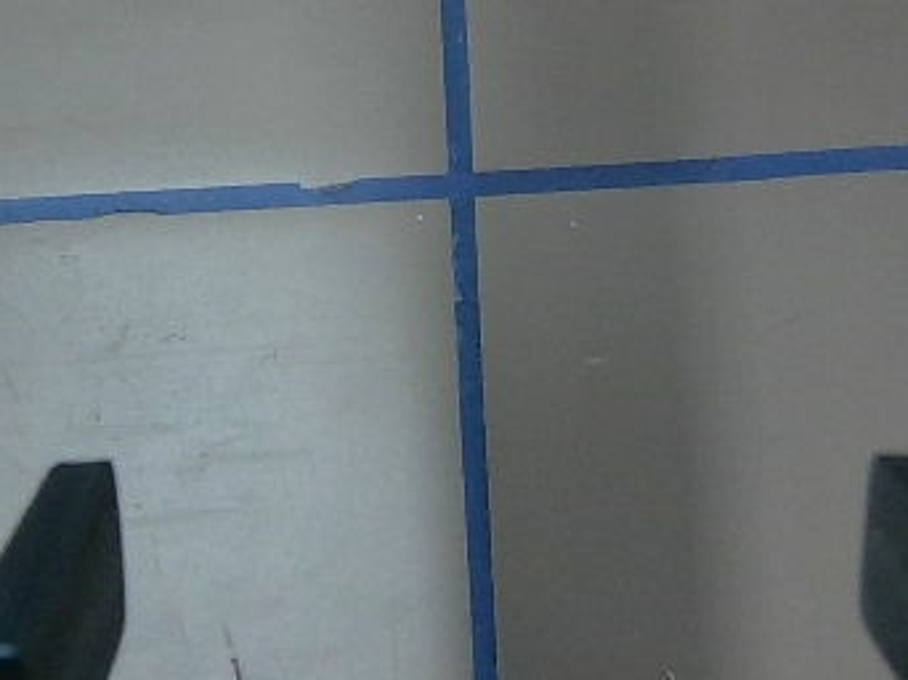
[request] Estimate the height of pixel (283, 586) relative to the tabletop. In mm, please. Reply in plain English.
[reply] It's 0 mm up.
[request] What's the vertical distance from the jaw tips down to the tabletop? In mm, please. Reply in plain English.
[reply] The drop is 340 mm.
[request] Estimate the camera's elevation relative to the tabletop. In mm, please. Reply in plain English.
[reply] It's 495 mm up.
